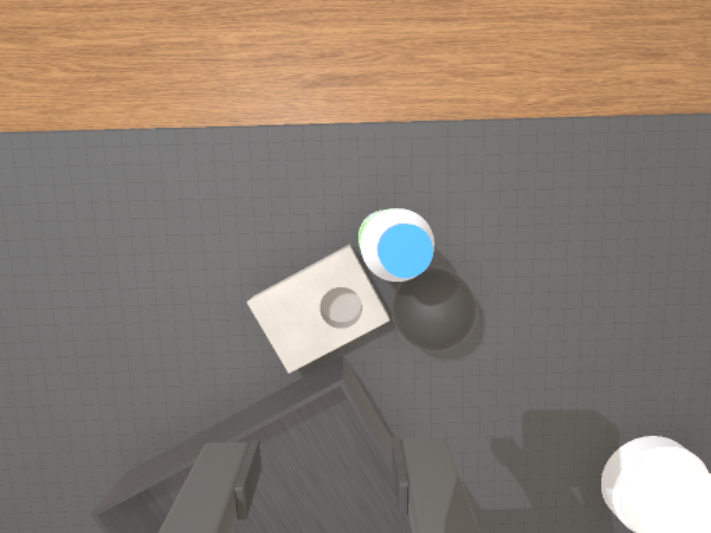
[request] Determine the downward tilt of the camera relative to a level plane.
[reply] 82 degrees.
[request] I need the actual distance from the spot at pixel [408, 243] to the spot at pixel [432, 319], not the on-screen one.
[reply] 3 in.
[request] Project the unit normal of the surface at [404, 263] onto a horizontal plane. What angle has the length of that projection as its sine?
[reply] 0 degrees.
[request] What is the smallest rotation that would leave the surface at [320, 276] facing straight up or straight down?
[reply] 0 degrees.
